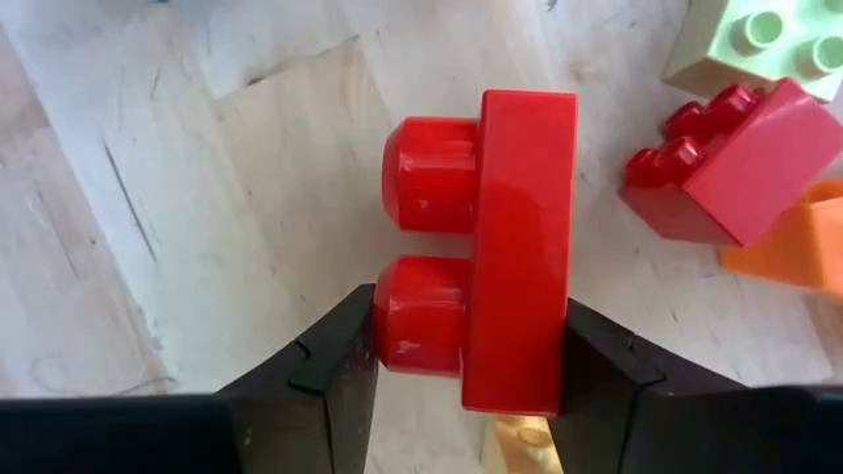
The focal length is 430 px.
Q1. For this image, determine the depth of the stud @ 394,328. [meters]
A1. I'd say 0.086 m.

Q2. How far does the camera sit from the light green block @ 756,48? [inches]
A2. The light green block @ 756,48 sits about 3.7 in away.

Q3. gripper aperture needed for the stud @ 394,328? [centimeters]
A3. 1.9 cm wide.

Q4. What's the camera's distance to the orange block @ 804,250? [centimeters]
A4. Around 9.1 cm.

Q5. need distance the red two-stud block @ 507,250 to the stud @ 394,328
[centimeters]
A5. roughly 2.7 cm

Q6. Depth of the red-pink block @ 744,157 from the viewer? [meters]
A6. That's 0.087 m.

